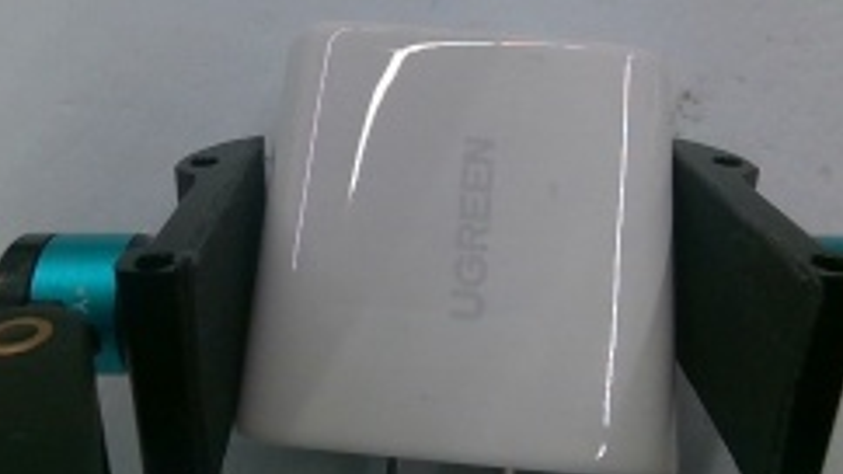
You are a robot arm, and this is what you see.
**Question:** How much jaw opening does the glossy white square plug-in charger require? (Unit: millimetres) Digits only.
**Answer:** 41

